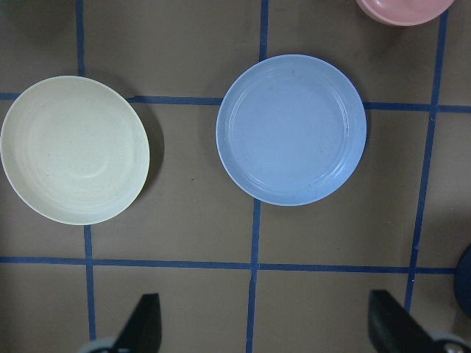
### Would you say the cream-white plate seen at (74,143) is left or right of the gripper?
Left.

### Measured only along the gripper's pointing direction, how far away from the fingertips is the cream-white plate seen at (74,143) (cm)?
32.6cm.

